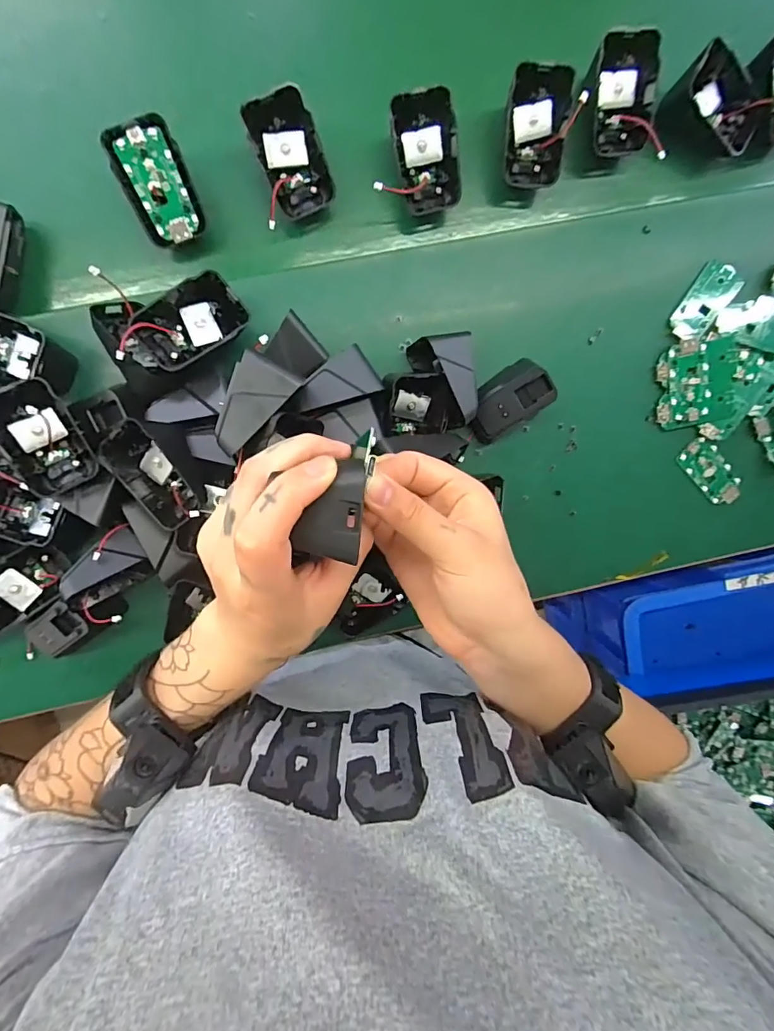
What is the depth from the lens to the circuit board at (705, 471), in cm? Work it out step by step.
Opposite edges: (688, 444), (735, 500)
Real size across the line of sight ≈ 6.3 cm
Apparent size = √((735 − 688)² + (500 − 444)²) = 73 px
Focal length ≈ 470 px
Distance = focal length × real size ÷ apparent size = 470 × 6.3 ÷ 73 = 40.6 cm
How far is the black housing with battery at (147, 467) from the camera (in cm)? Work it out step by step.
Opposite edges: (110, 432), (183, 521)
Real size across the line of sight ≈ 7.8 cm
Apparent size = √((183 − 110)² + (521 − 432)²) = 115 px
Distance = focal length × real size ÷ apparent size = 470 × 7.8 ÷ 115 = 31.9 cm
